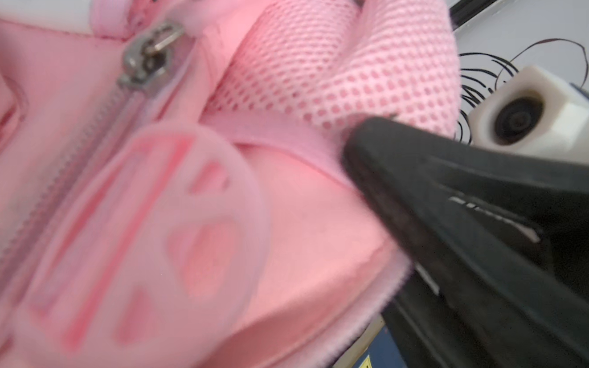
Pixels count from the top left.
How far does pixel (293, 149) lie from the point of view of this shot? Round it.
7 cm
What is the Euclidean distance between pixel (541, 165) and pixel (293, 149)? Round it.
6 cm
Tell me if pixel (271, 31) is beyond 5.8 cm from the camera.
Yep
